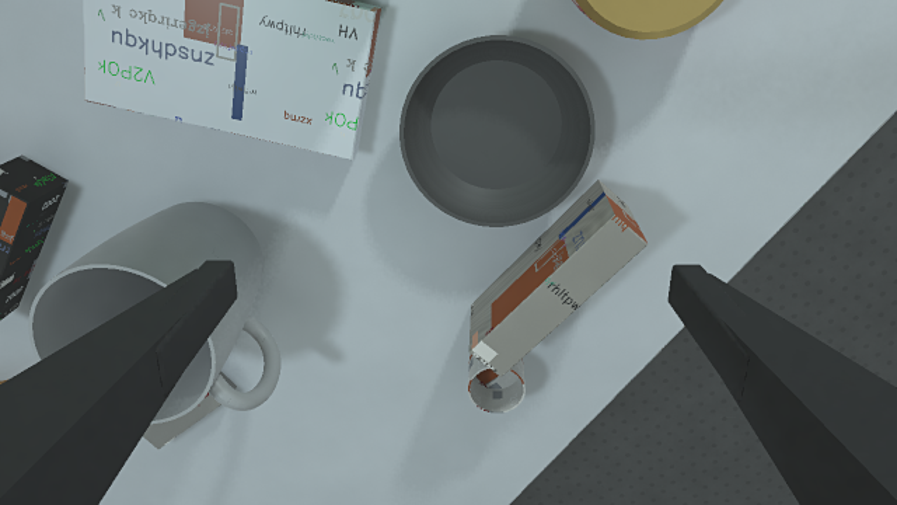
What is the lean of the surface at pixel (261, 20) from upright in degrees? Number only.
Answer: 90
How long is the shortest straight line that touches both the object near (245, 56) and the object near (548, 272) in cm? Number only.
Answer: 11.5
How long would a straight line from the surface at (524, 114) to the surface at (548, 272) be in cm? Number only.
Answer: 8.8
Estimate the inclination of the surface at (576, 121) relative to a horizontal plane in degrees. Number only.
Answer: 54
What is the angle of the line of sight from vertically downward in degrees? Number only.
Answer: 25
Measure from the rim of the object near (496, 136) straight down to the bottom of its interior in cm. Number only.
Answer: 2.0
